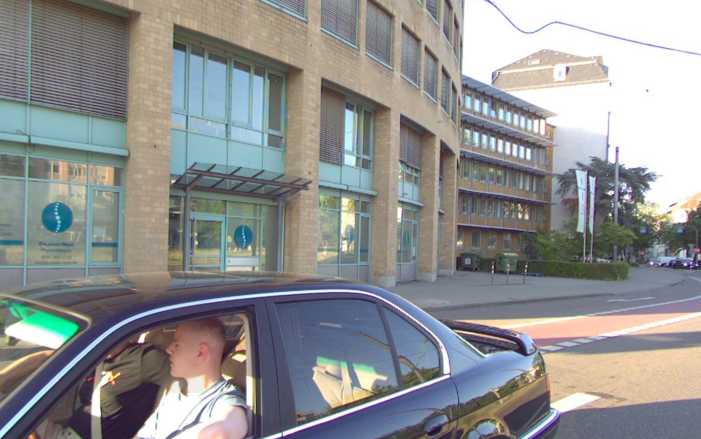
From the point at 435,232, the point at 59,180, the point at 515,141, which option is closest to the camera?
the point at 59,180

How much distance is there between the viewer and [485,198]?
53.4 metres

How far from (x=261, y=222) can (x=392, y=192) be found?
679 centimetres

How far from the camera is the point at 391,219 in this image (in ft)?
69.9

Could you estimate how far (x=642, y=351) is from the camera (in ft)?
30.5

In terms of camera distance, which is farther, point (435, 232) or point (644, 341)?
point (435, 232)

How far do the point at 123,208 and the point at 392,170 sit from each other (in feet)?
37.1

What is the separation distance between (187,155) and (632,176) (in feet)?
173

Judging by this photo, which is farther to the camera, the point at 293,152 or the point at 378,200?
the point at 378,200

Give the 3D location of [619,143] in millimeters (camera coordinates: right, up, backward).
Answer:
(24695, 6694, -53431)

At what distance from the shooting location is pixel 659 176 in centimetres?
6038

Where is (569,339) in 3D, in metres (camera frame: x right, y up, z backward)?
(4.01, -2.14, -10.30)

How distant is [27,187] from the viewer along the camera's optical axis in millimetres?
11251

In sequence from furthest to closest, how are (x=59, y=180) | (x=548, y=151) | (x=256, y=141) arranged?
(x=548, y=151)
(x=256, y=141)
(x=59, y=180)

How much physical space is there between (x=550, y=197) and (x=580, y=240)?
775 inches

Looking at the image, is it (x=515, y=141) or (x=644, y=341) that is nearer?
(x=644, y=341)

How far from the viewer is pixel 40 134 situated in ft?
37.6

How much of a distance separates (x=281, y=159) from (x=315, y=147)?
3.82 ft

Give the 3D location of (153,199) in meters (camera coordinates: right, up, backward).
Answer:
(-4.83, 0.49, -12.60)

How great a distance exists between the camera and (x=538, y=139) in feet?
198

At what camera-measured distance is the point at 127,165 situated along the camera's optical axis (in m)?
12.7

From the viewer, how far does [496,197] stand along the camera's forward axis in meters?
54.2

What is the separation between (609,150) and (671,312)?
51980 mm
